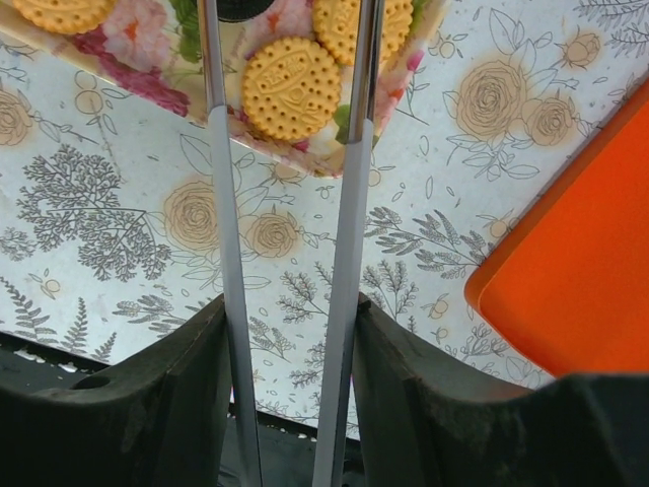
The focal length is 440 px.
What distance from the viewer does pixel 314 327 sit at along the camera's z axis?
10.79 inches

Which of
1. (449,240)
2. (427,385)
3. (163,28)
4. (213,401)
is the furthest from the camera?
(449,240)

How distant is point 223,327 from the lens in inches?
4.53

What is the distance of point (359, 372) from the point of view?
119mm

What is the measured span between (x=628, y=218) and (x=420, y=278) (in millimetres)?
140

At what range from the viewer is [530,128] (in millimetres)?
259

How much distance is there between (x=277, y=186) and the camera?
0.785 feet

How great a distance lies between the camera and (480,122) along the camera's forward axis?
0.825ft

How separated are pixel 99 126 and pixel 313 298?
15.1 centimetres

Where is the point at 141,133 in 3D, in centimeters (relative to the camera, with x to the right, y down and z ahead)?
(-9.3, -5.6, 21.5)

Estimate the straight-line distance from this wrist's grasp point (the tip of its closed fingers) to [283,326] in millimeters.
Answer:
125

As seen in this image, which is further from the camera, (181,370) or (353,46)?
(353,46)

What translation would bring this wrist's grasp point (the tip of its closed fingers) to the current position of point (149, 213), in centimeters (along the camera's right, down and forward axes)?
(-8.3, -3.6, 8.1)

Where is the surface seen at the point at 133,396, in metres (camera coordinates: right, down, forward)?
(-0.027, 0.022, 0.060)

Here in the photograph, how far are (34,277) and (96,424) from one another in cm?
22.7

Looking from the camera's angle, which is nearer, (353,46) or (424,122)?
(353,46)

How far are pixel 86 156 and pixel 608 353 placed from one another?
1.206 feet

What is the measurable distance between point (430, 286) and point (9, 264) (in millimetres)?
243

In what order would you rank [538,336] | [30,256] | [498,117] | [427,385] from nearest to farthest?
[427,385] → [30,256] → [498,117] → [538,336]

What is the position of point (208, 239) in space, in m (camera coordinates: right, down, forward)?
(-0.065, -0.002, 0.241)

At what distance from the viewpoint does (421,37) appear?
217 millimetres

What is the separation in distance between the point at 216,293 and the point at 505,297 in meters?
0.184

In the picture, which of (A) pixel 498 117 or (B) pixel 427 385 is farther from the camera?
(A) pixel 498 117

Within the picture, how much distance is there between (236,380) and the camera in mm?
122

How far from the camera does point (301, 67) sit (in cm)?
20.7

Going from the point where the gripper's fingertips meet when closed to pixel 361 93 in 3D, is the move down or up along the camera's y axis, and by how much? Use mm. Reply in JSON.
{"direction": "up", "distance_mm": 61}

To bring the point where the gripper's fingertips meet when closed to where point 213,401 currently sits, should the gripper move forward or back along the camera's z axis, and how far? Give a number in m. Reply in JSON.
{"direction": "back", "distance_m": 0.047}
